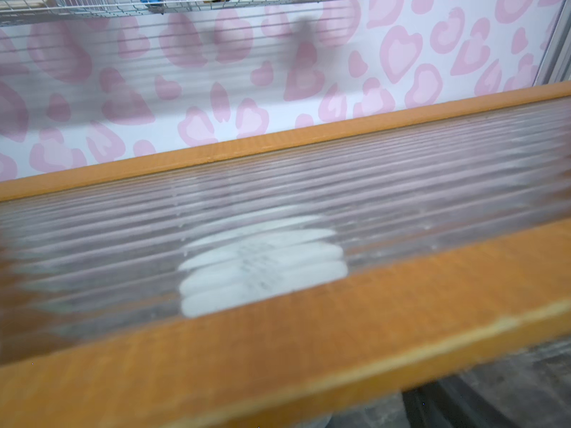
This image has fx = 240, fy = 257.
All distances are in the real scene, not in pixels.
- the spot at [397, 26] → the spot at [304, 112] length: 17.7 centimeters.
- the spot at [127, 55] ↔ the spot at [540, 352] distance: 49.6 centimeters.
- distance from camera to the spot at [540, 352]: 18.5 centimeters.
